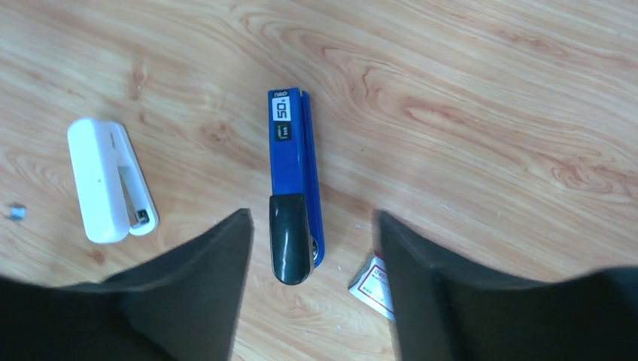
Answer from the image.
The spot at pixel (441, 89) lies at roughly 0.26 m from the camera.
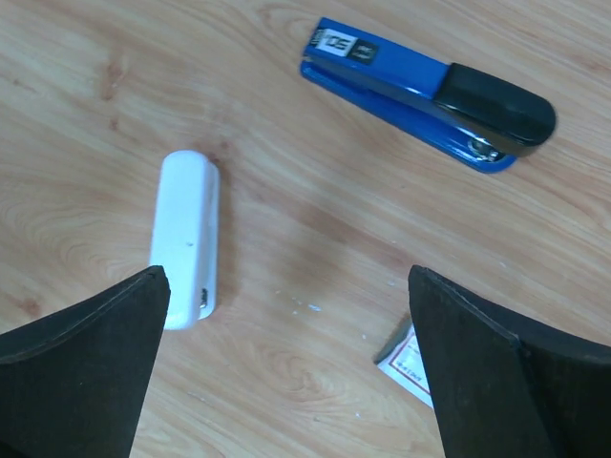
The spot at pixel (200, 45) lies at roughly 0.27 m from the camera.
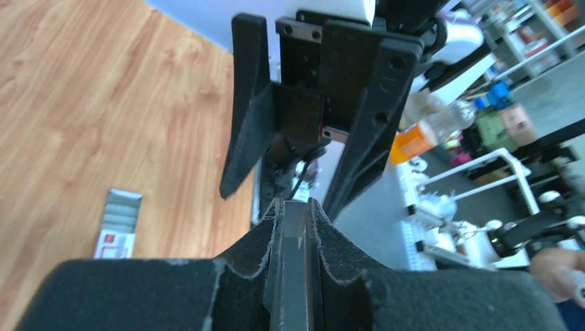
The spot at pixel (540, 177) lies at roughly 4.13 m from the camera.
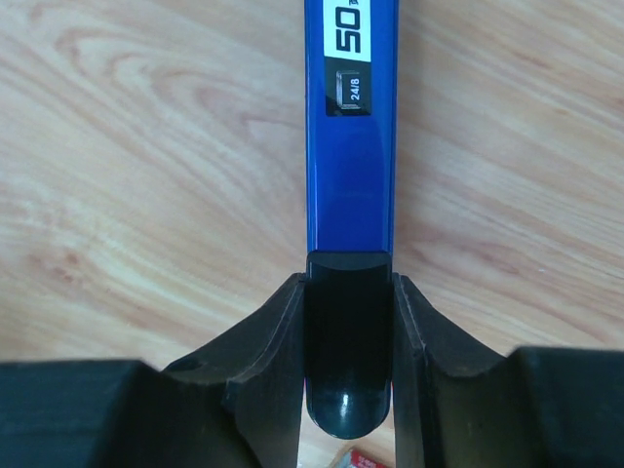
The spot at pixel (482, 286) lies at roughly 0.18 m from the camera.
